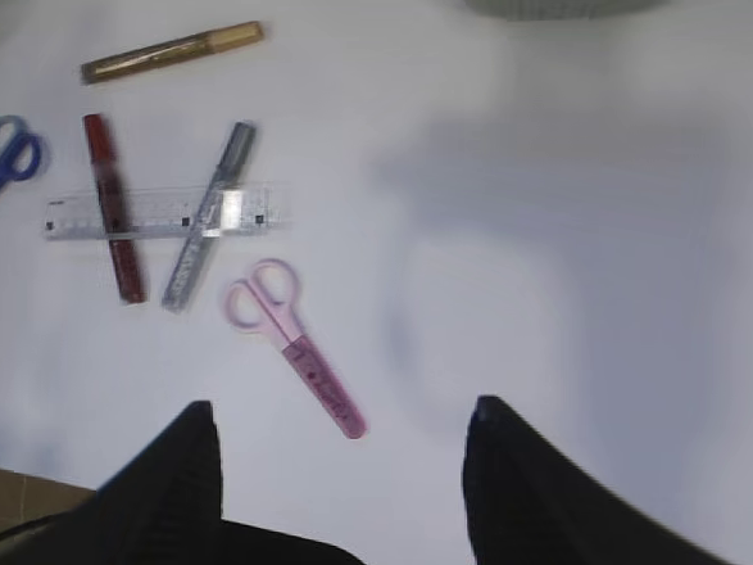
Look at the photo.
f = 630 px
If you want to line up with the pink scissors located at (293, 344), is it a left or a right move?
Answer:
left
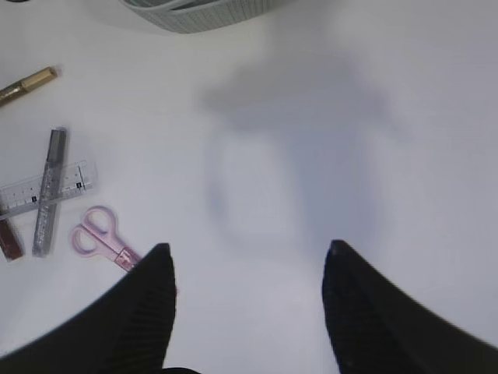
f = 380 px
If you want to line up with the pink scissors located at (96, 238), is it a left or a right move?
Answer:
left
